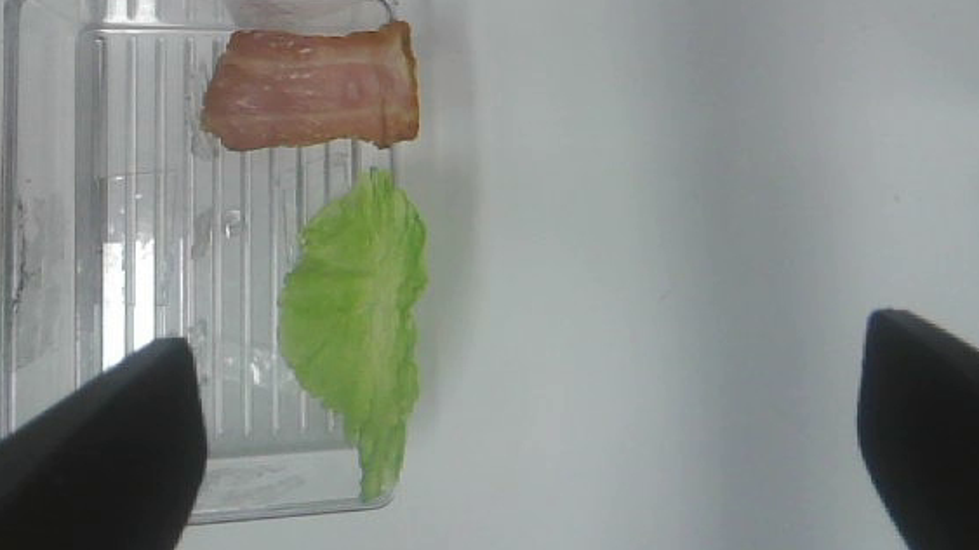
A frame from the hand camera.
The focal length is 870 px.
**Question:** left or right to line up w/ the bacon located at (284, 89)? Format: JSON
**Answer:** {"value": "left"}

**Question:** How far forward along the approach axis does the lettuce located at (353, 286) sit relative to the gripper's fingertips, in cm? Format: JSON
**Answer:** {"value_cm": 19.9}

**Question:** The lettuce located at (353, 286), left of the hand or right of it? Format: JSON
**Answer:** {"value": "left"}

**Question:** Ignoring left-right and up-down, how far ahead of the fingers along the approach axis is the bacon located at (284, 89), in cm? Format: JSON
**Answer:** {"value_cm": 23.8}

